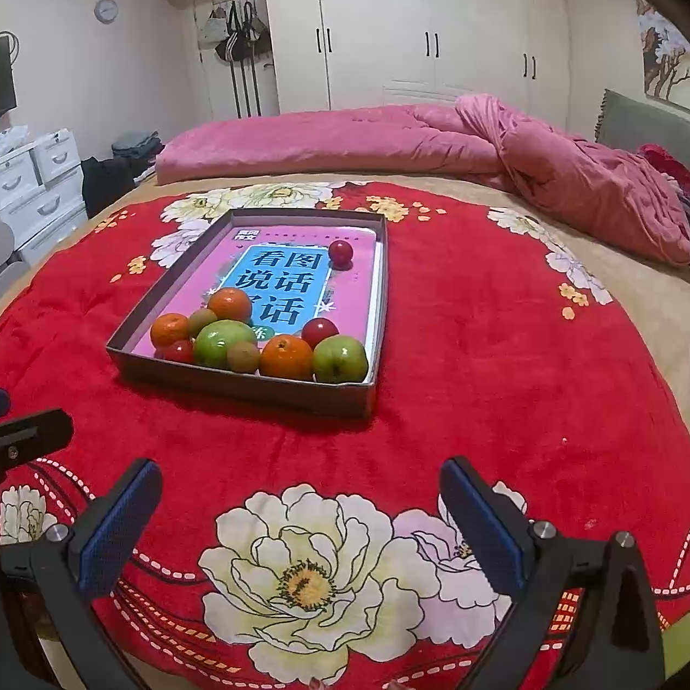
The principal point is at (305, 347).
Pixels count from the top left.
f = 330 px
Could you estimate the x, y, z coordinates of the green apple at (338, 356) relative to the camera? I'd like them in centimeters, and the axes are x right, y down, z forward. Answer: (2.3, -0.4, 21.7)
